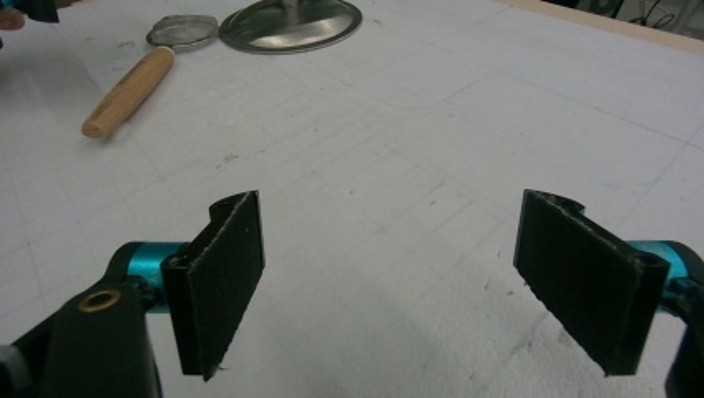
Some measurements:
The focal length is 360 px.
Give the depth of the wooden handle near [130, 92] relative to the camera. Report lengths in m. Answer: 0.265
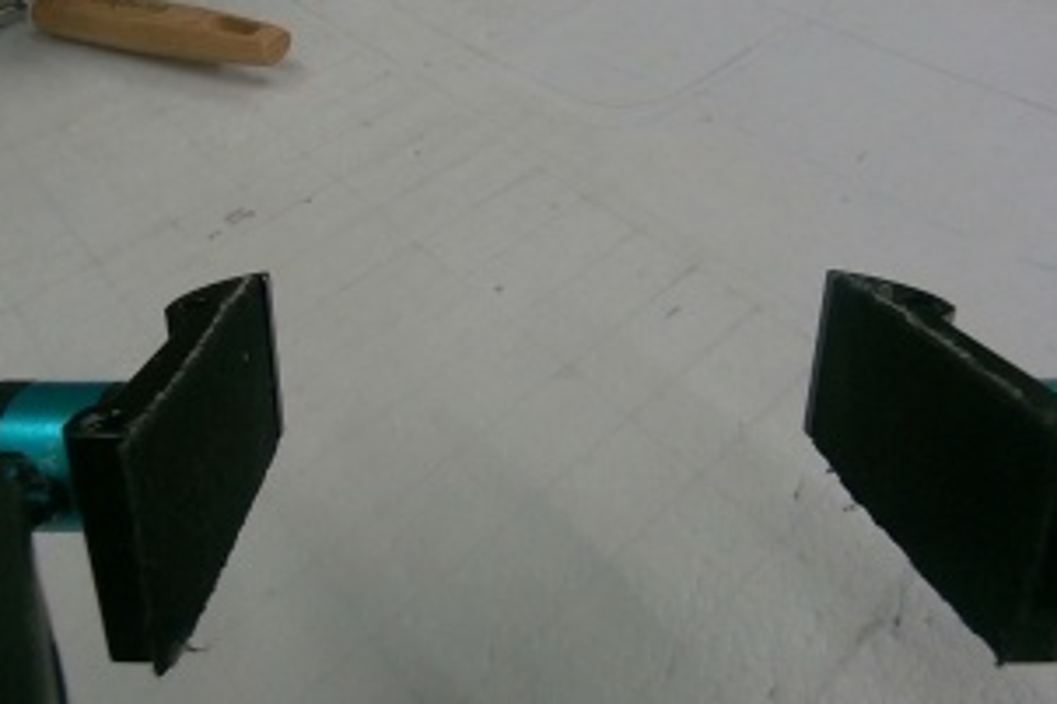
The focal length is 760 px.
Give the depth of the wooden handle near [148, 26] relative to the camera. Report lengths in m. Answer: 0.281
